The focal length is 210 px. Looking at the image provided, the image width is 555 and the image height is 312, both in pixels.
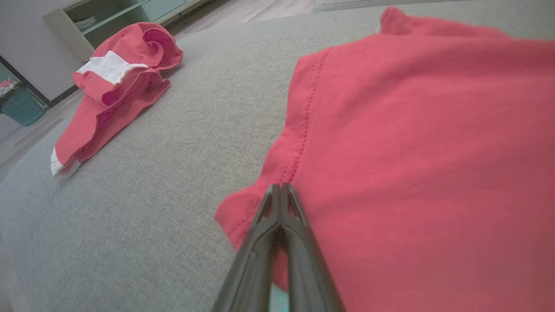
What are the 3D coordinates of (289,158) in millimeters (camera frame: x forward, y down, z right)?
(116, -8, 7)

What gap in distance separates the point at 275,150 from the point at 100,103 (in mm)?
226

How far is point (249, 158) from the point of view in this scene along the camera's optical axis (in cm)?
13.5

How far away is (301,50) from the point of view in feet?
0.668

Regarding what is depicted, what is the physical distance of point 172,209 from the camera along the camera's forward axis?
13.4cm

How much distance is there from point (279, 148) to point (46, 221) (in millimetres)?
217

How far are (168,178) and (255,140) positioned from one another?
2.68 inches

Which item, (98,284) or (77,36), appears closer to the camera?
(98,284)

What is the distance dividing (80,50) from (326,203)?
2260mm

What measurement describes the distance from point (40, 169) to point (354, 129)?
0.338 meters

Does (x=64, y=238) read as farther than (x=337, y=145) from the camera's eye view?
Yes

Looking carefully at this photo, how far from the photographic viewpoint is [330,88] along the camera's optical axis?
4.73 inches

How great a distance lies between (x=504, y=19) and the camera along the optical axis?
158mm

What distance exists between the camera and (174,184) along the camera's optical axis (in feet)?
0.474

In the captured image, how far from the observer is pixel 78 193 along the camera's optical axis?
17.9 cm

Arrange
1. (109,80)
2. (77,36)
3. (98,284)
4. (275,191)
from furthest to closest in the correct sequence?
(77,36)
(109,80)
(98,284)
(275,191)

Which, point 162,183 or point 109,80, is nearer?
point 162,183

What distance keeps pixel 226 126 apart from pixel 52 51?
2.275 m

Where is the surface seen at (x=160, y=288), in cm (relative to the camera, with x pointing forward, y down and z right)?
(10.9, 6.0, -6.1)

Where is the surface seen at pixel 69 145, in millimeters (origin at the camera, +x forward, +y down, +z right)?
(208, -28, -210)

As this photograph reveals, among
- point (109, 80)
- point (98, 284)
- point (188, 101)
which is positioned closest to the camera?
point (98, 284)

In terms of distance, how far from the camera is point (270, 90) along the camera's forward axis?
0.571ft

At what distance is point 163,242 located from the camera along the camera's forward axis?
123 mm
